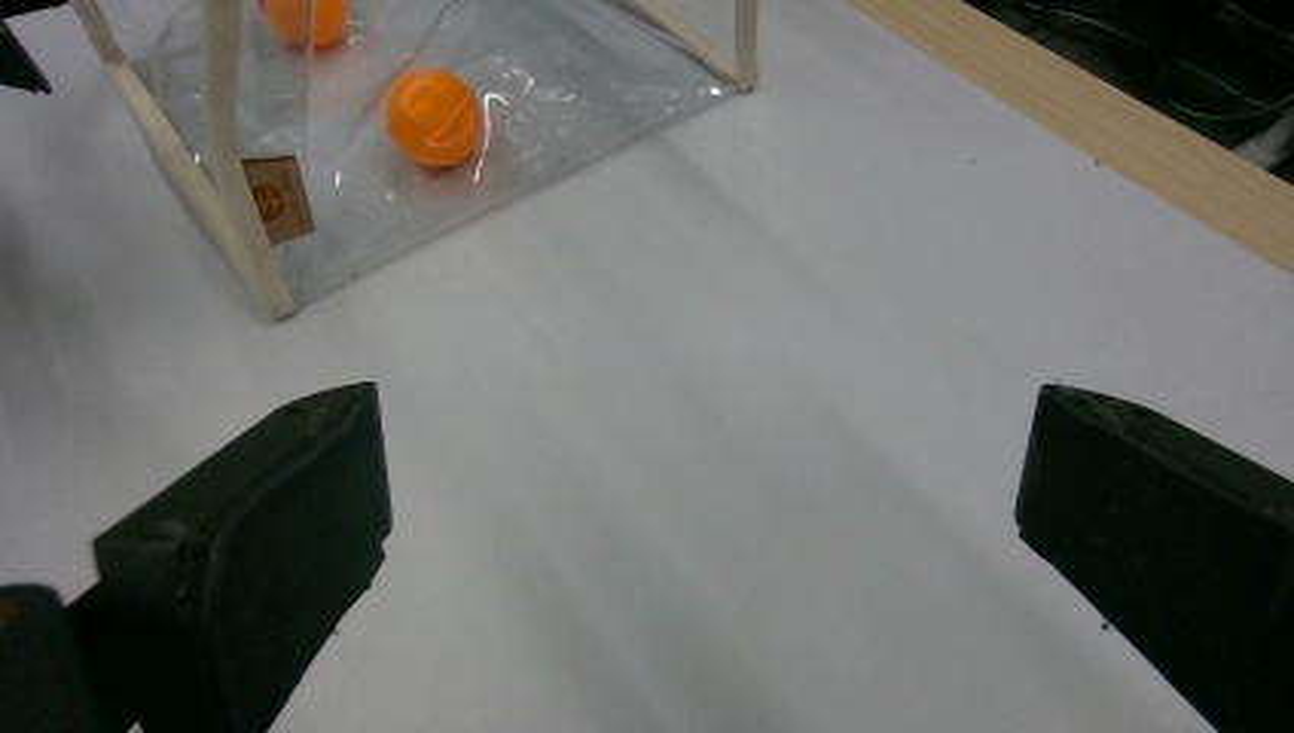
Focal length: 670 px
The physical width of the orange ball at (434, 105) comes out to 3.9 cm.
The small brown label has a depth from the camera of 22.9 cm.
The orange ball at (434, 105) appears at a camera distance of 27.7 cm.
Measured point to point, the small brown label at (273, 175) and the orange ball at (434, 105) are 7.7 cm apart.
